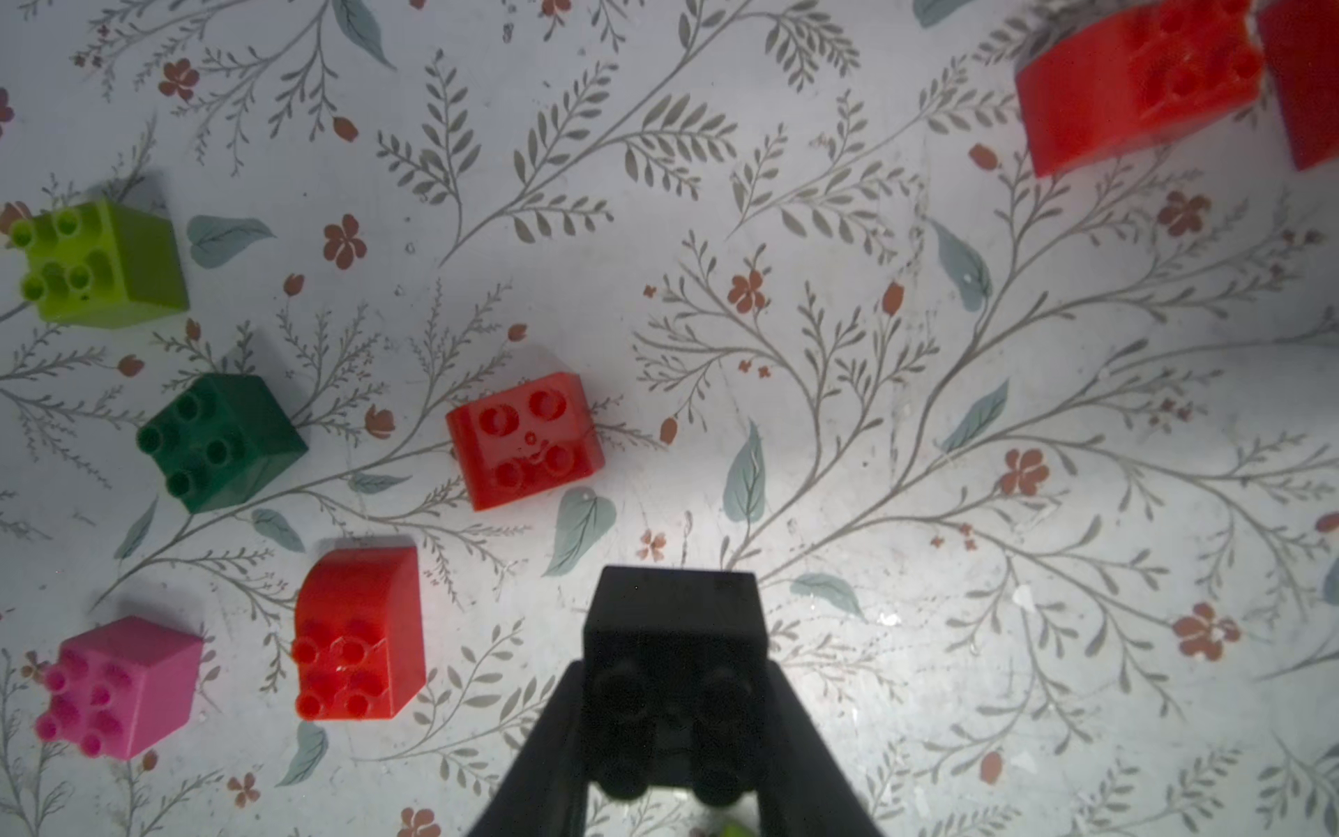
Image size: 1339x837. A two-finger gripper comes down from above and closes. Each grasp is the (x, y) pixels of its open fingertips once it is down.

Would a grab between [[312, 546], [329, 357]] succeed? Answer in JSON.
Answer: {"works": false, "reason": "slips"}

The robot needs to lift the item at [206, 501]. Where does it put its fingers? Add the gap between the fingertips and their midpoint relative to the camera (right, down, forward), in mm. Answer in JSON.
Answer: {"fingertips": [[234, 534], [248, 346]], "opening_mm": 62, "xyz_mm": [-150, 8, 163]}

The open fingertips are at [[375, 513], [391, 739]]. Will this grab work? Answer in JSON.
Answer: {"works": true}

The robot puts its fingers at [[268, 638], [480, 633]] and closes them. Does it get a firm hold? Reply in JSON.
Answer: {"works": true}

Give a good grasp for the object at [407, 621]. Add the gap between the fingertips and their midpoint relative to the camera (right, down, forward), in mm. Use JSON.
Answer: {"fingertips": [[281, 638], [464, 621]], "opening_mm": 67, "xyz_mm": [-104, 70, 163]}

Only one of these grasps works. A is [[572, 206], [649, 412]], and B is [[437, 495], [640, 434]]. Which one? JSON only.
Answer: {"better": "B", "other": "misses"}

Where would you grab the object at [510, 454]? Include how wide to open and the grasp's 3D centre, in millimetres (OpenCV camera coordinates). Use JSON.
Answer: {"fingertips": [[505, 358], [554, 522]], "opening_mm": 54, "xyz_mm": [-47, 7, 157]}

